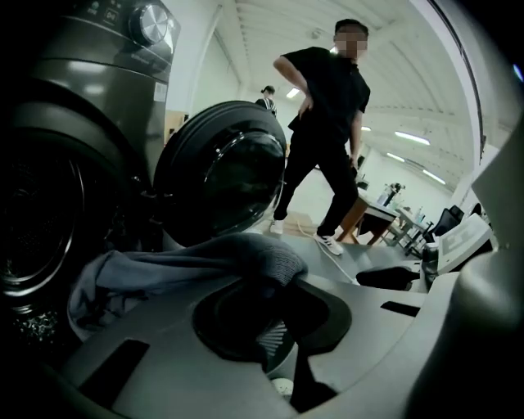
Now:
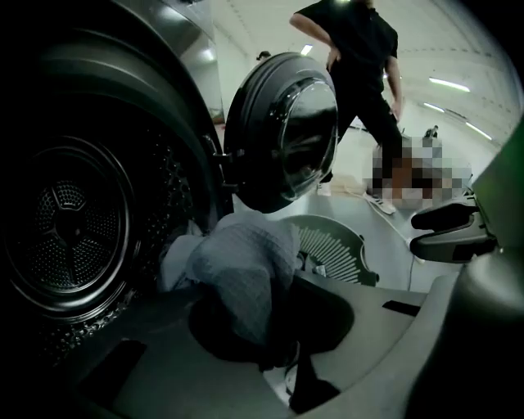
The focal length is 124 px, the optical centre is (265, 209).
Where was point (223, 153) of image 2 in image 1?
[150, 193]
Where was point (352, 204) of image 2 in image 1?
[301, 244]
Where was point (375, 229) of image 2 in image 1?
[321, 269]
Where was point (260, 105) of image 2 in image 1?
[189, 151]
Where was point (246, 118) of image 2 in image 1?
[172, 163]
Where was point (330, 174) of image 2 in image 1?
[284, 212]
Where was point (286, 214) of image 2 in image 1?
hidden
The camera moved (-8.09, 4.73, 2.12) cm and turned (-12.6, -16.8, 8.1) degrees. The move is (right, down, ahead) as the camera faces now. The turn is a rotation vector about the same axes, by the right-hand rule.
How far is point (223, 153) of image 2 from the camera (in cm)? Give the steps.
Match in image 1: (150, 193)
Lens distortion: too large to triangulate
Depth by eye ≈ 20.5 cm
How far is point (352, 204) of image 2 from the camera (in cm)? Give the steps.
Match in image 1: (301, 244)
Lens distortion: too large to triangulate
Depth by eye ≈ 80.3 cm
